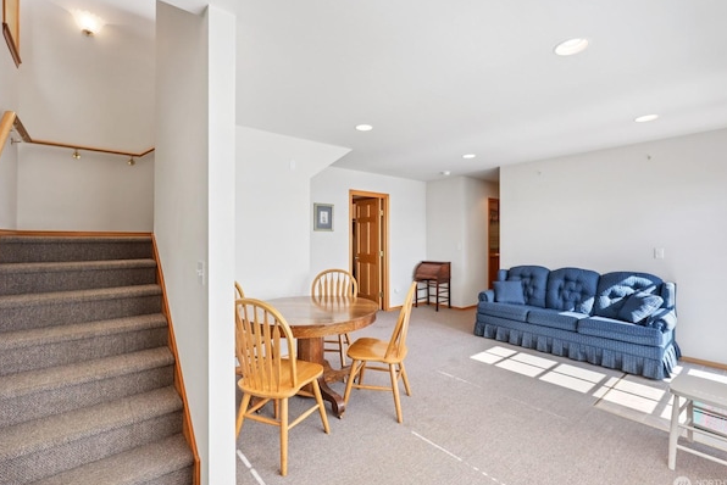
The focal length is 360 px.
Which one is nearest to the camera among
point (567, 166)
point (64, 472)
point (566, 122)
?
point (64, 472)

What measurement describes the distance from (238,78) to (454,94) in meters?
1.60

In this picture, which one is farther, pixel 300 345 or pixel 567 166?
pixel 567 166

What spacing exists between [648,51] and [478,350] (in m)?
3.11

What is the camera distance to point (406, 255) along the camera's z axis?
257 inches

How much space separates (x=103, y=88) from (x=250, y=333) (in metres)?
3.21

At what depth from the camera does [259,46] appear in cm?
213

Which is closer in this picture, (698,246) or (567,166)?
(698,246)

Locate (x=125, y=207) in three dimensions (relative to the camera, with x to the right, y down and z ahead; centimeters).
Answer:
(-243, -35, 370)

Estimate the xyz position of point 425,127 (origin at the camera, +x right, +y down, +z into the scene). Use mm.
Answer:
(618, -1147, 3537)

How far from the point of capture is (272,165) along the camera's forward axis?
151 inches

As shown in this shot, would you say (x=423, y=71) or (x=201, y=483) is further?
(x=423, y=71)

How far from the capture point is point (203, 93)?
171 centimetres

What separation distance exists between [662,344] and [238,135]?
446 centimetres

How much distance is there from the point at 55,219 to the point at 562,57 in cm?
435

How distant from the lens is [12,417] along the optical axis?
1674mm

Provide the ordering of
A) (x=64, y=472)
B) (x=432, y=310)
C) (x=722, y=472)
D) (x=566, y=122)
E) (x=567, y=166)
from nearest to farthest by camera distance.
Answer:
(x=64, y=472), (x=722, y=472), (x=566, y=122), (x=567, y=166), (x=432, y=310)

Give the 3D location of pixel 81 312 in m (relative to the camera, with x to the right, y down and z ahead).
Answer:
(-1.70, 0.42, 2.18)

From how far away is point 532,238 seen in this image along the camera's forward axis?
502 cm

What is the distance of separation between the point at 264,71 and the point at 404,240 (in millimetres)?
4425

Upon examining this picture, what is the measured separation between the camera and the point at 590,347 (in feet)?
11.8

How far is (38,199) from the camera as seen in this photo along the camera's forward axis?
3304 millimetres

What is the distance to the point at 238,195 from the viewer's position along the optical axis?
11.6 feet
